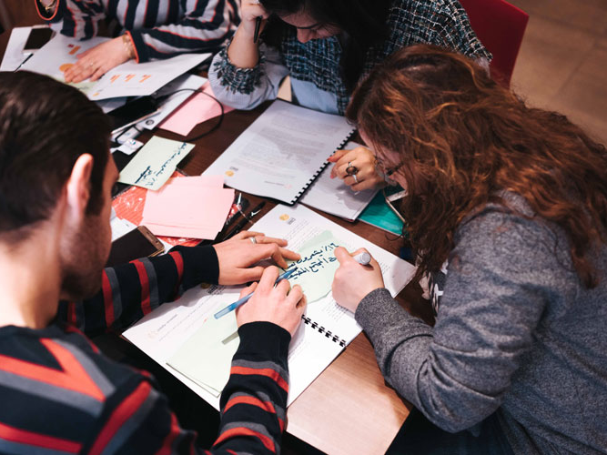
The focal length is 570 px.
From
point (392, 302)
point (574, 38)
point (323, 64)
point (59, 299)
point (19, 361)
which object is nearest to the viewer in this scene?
point (19, 361)

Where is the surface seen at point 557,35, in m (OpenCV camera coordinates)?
(1.40, -1.06, 3.17)

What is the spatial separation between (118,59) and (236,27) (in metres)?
0.38

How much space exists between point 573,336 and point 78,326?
2.87 ft

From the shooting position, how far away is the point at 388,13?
4.57 ft

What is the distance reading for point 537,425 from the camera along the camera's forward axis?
105cm

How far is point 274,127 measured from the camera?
1.54m

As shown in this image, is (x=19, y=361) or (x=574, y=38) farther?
(x=574, y=38)

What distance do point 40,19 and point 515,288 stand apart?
2199mm

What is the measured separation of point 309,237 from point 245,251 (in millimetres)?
166

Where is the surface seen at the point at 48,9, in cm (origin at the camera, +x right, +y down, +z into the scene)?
(-80, -69, 175)

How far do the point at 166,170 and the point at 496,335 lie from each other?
0.89 meters

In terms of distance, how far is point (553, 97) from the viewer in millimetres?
2840

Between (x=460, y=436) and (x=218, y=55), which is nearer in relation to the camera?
(x=460, y=436)

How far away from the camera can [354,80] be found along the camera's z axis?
1.52 metres

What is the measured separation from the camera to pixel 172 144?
58.4 inches

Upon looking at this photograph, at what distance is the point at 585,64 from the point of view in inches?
118

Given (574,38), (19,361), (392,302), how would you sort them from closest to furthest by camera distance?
1. (19,361)
2. (392,302)
3. (574,38)

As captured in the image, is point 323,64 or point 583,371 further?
point 323,64

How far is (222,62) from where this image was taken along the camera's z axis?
1.60 meters

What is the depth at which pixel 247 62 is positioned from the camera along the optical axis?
5.16 ft

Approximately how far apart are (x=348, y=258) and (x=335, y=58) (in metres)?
0.63

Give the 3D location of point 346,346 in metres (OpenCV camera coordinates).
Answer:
(0.08, 0.23, 1.08)
